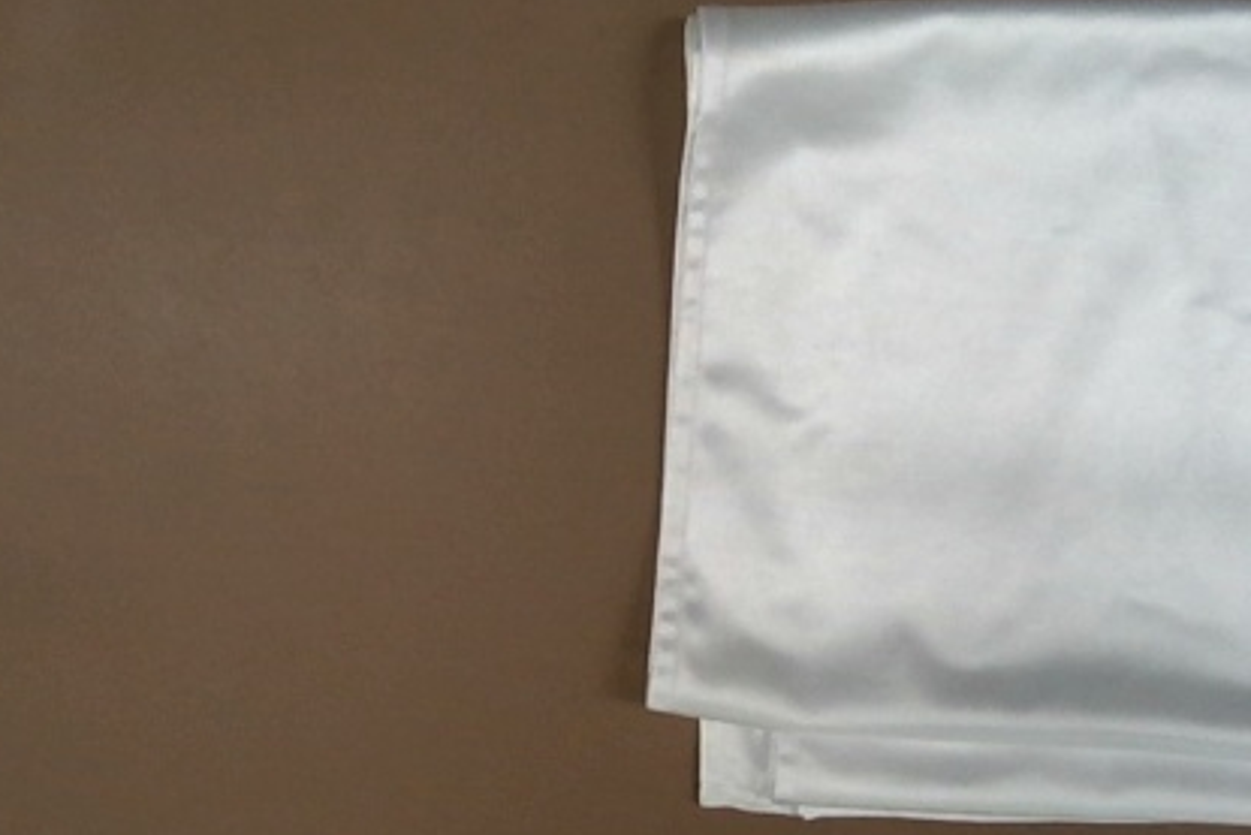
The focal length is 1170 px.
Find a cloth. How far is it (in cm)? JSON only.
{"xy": [1080, 489], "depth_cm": 51.3}
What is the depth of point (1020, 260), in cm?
50.8
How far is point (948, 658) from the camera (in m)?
0.52
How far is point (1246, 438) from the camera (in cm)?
50.8
